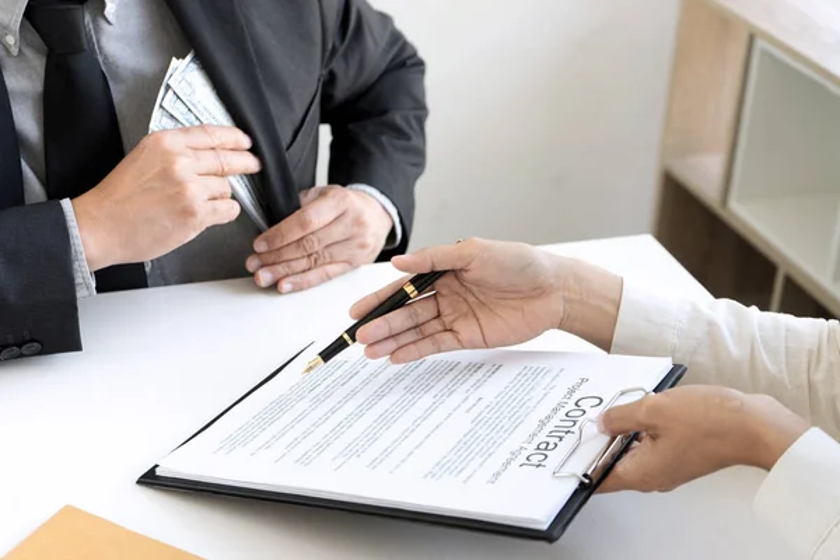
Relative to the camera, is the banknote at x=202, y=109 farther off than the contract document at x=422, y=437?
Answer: yes
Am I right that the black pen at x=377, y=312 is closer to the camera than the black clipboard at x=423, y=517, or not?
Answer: no
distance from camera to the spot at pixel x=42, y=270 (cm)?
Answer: 100.5 centimeters
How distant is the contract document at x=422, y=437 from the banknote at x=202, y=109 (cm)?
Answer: 31.6 centimeters
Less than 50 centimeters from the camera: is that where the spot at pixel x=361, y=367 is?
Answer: no
